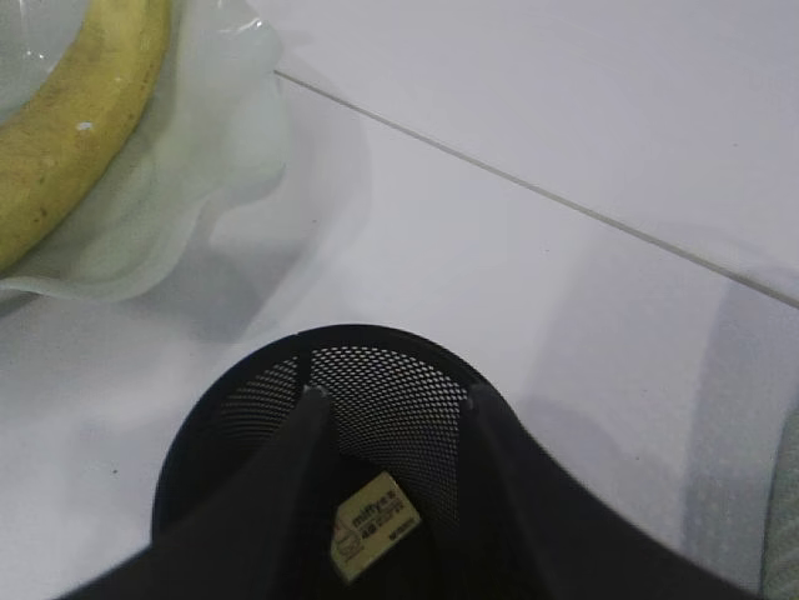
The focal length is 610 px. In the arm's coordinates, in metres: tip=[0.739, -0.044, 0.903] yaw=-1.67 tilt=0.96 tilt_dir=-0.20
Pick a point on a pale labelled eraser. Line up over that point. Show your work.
Pale labelled eraser: at (371, 525)
Where the gripper would land: (348, 506)
Error right in the image ≈ 0.008 m
Error up in the image ≈ -0.006 m
Image right, in the arm's axes = (cos(yaw), sin(yaw)) = (cos(-1.67), sin(-1.67)) = (-0.099, -0.995)
Image up, in the arm's axes = (-sin(yaw), cos(yaw)) = (0.995, -0.099)
Move = error right × image right + error up × image up = 0.008 × (-0.099, -0.995) + (-0.006) × (0.995, -0.099) = (-0.007, -0.007) m
Goal = tip + move = (0.739, -0.044) + (-0.007, -0.007) = (0.732, -0.051) m
Distance to move = √((-0.007)² + (-0.007)²) = 0.010 m
Lined up before moving (within 0.02 m)? 0.010 < 0.02, so yes
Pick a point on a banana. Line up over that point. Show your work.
Banana: at (75, 138)
Where the gripper would land: (348, 506)
Error right in the image ≈ -0.121 m
Error up in the image ≈ 0.147 m
Image right, in the arm's axes = (cos(yaw), sin(yaw)) = (cos(-1.67), sin(-1.67)) = (-0.099, -0.995)
Image up, in the arm's axes = (-sin(yaw), cos(yaw)) = (0.995, -0.099)
Move = error right × image right + error up × image up = -0.121 × (-0.099, -0.995) + 0.147 × (0.995, -0.099) = (0.158, 0.106) m
Goal = tip + move = (0.739, -0.044) + (0.158, 0.106) = (0.897, 0.062) m
Distance to move = √(0.158² + 0.106²) = 0.190 m
Lined up before moving (within 0.02 m)? 0.190 ≥ 0.02, so no
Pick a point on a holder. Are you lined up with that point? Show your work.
Holder: at (375, 335)
Where the gripper would land: (348, 506)
Error right in the image ≈ -0.002 m
Error up in the image ≈ 0.026 m
Image right, in the arm's axes = (cos(yaw), sin(yaw)) = (cos(-1.67), sin(-1.67)) = (-0.099, -0.995)
Image up, in the arm's axes = (-sin(yaw), cos(yaw)) = (0.995, -0.099)
Move = error right × image right + error up × image up = -0.002 × (-0.099, -0.995) + 0.026 × (0.995, -0.099) = (0.026, -0.001) m
Goal = tip + move = (0.739, -0.044) + (0.026, -0.001) = (0.765, -0.045) m
Distance to move = √(0.026² + (-0.001)²) = 0.026 m
Lined up (within 0.02 m)? 0.026 ≥ 0.02, so no
